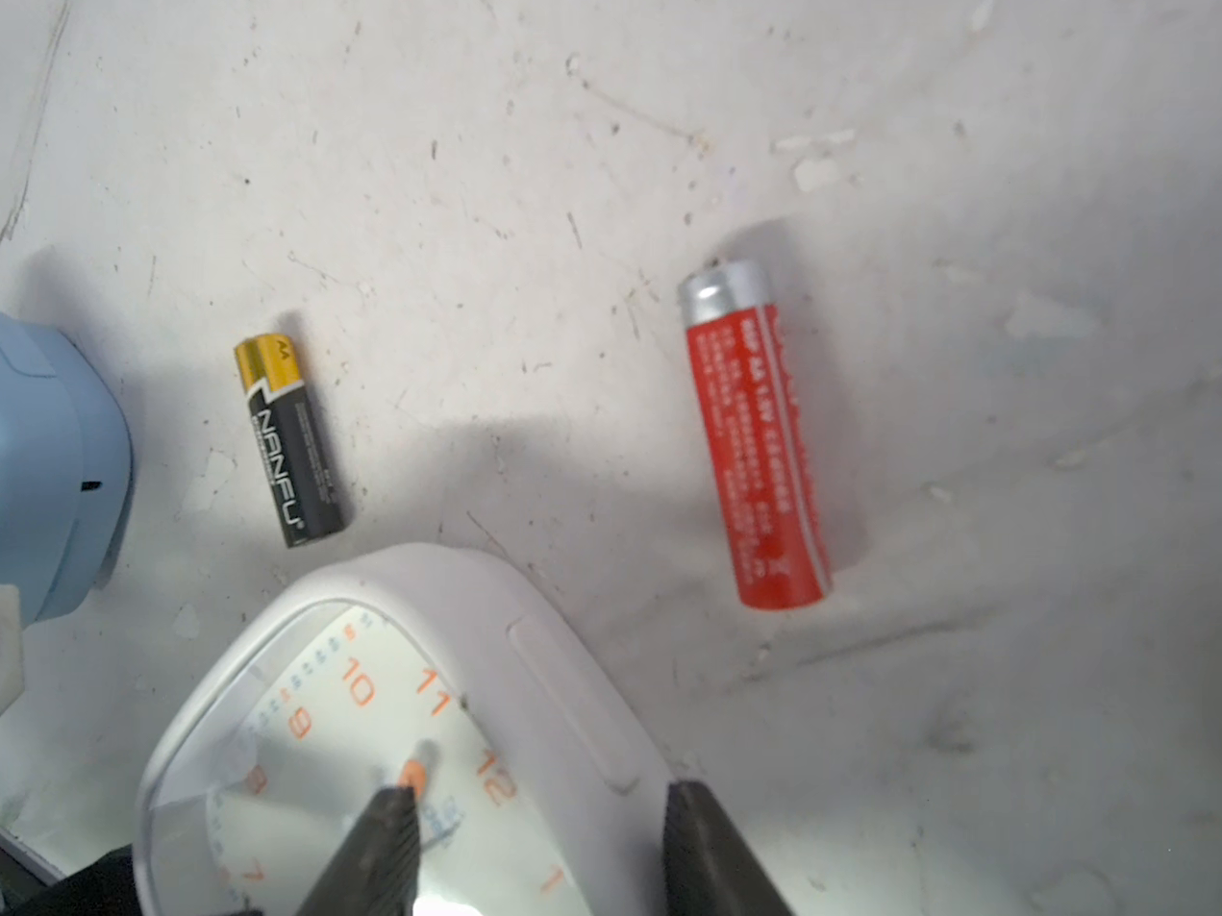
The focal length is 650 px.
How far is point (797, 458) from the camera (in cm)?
9.4
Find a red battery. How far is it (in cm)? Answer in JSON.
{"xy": [731, 317], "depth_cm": 9.4}
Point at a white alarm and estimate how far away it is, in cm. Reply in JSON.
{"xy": [410, 670], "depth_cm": 11.0}
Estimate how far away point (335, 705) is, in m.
0.119
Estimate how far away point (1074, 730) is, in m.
0.087
